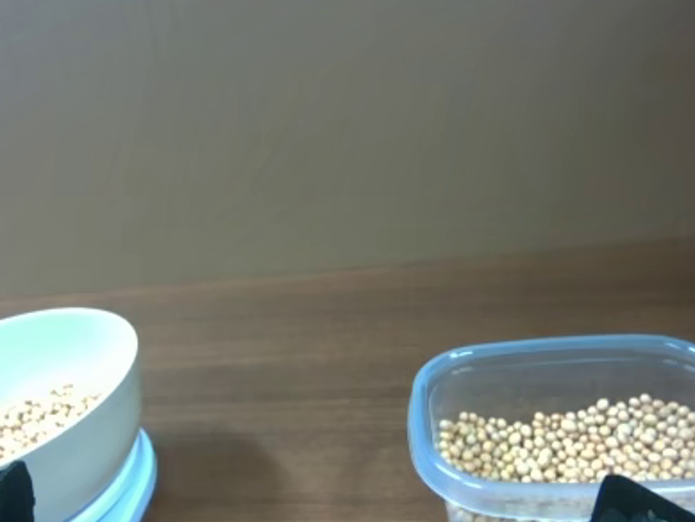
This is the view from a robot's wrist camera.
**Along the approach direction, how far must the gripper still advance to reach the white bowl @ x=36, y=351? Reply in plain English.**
The approach depth from the fingertips to the white bowl @ x=36, y=351 is about 267 mm.

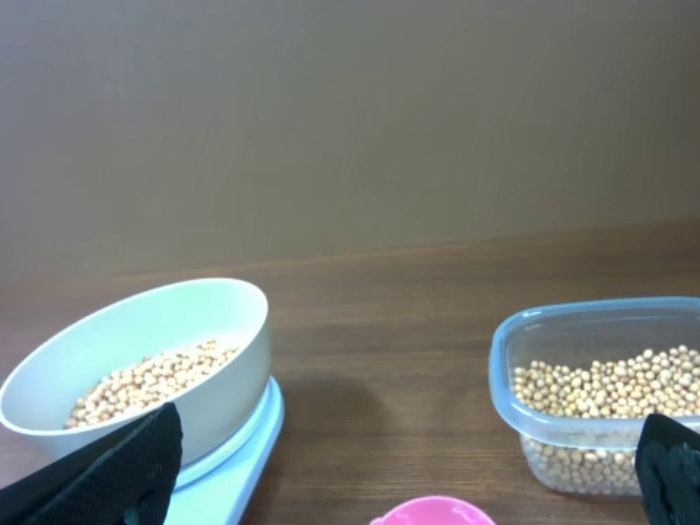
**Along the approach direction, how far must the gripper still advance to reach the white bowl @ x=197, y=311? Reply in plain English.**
The approach depth from the fingertips to the white bowl @ x=197, y=311 is about 268 mm.

